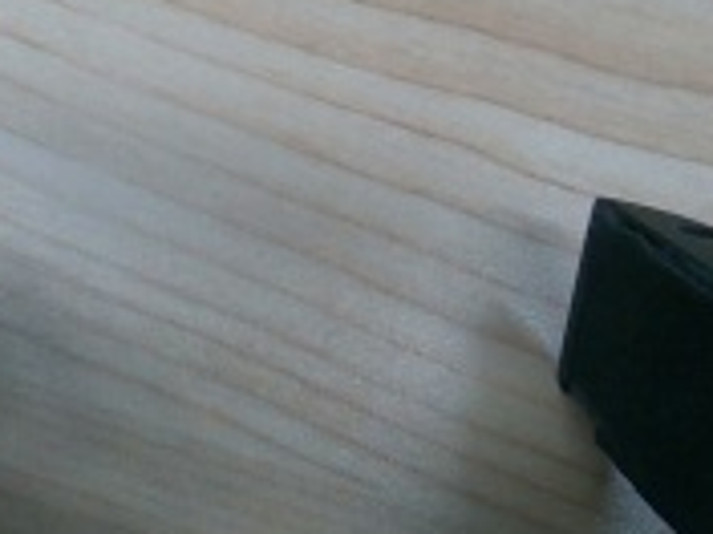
(1) please estimate depth for point column 670, row 455
Solution: about 87 millimetres
(2) Tell me how far into the scene point column 427, row 220 sits, measured from the camera.
Solution: about 124 millimetres
(3) How far away from the viewer does point column 313, row 155 sit?
Solution: about 124 millimetres
(4) Which is at a greater distance from the camera, point column 411, row 281 or point column 666, row 406?
Solution: point column 411, row 281
(5) Under 56 millimetres from the camera, point column 301, row 519?
Solution: no
(6) I need to know if point column 346, row 147 is closer than 52 millimetres to the camera.
Solution: no
(7) Let me check the distance from point column 313, row 155 to point column 427, row 220.
Solution: about 18 millimetres
